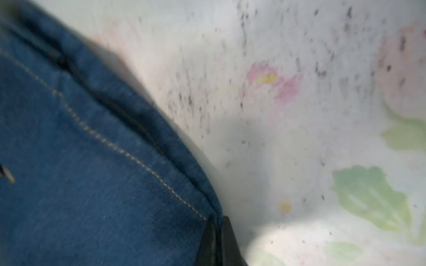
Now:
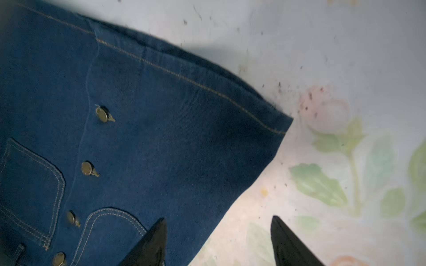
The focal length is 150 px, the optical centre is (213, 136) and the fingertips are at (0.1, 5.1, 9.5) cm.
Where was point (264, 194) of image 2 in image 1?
[284, 210]
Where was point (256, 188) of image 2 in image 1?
[274, 201]
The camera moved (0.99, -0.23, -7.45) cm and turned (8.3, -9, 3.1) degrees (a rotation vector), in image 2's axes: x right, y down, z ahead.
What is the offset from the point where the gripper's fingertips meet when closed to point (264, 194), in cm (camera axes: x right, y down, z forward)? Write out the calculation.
Same point in image 1: (284, 210)
Lens distortion: small
With the camera's turn undone = (284, 210) rotated by (-8.3, 9, -3.1) degrees = (330, 243)
Shift in x = 330 - 264 = 66 px
Pixels from centre = 330 - 213 = 117 px
Depth = (focal length * move right - pixels from centre * move ahead) / shift = (150 * 0.99 - 117 * (-7.45)) / 66 = (148.5 - (-871.65)) / 66 = 1020.15 / 66 = 15.5 cm
Right of the camera: about 5.2 cm
Down from the camera: about 5.6 cm
Offset = (right, down, depth) - fingertips = (5.2, 5.6, 15.5) - (0.1, 5.1, 9.5) = (5.1, 0.5, 6.0) cm
Between the fingers? no
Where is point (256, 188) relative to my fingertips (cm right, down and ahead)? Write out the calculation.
Same point in image 1: (274, 201)
Lens distortion: small
With the camera's turn undone = (274, 201) rotated by (-8.3, 9, -3.1) degrees = (315, 231)
Shift in x = 315 - 256 = 59 px
Pixels from centre = 315 - 213 = 102 px
Depth = (focal length * move right - pixels from centre * move ahead) / shift = (150 * 0.99 - 102 * (-7.45)) / 59 = (148.5 - (-759.9)) / 59 = 908.4 / 59 = 15.4 cm
Right of the camera: about 4.4 cm
Down from the camera: about 5.0 cm
Offset = (right, down, depth) - fingertips = (4.4, 5.0, 15.4) - (0.1, 5.1, 9.5) = (4.3, -0.1, 5.9) cm
Between the fingers? no
